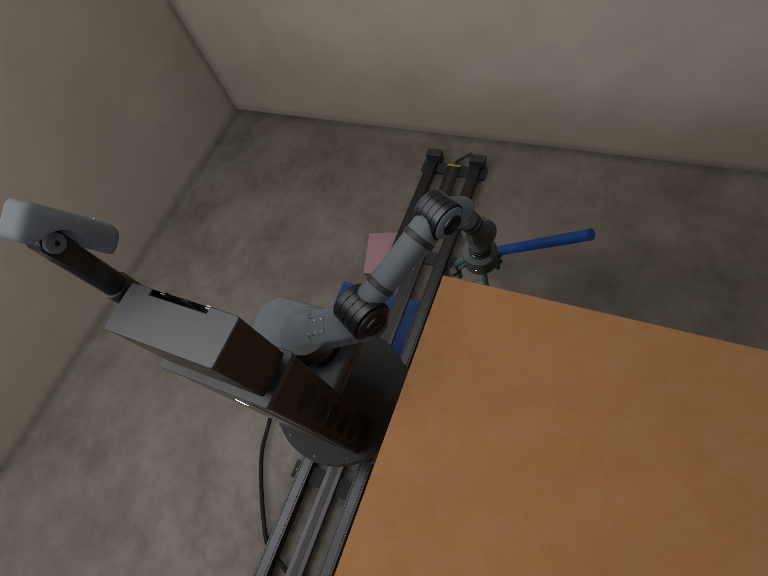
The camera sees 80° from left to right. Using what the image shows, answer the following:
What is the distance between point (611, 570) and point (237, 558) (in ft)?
4.18

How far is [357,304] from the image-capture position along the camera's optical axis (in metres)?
1.04

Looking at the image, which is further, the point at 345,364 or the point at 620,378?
the point at 345,364

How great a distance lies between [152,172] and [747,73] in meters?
2.39

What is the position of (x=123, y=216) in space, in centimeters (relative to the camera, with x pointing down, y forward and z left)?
(-33.0, 211.5, 120.2)

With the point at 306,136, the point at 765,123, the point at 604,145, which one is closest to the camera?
the point at 765,123

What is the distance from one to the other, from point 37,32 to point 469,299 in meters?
1.83

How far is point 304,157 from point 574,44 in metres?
1.30

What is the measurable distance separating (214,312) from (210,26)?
1956mm

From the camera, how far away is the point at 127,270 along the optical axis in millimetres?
2201

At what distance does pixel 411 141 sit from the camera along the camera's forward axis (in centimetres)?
221.0

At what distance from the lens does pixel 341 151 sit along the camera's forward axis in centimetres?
228.1

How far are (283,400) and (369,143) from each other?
5.521 feet

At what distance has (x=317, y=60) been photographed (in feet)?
6.79

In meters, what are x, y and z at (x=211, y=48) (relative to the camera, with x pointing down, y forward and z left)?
(-1.176, 2.251, 0.847)

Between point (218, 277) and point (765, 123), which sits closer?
point (765, 123)

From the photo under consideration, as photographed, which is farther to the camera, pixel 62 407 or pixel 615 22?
pixel 62 407

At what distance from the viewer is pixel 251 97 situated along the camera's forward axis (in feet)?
8.12

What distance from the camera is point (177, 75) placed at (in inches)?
86.74

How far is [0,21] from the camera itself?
153.2 cm

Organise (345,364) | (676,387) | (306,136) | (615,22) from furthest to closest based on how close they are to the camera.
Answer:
(306,136), (615,22), (345,364), (676,387)

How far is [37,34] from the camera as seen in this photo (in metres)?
1.64

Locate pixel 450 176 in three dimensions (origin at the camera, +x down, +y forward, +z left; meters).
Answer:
(-0.493, 2.026, -0.294)
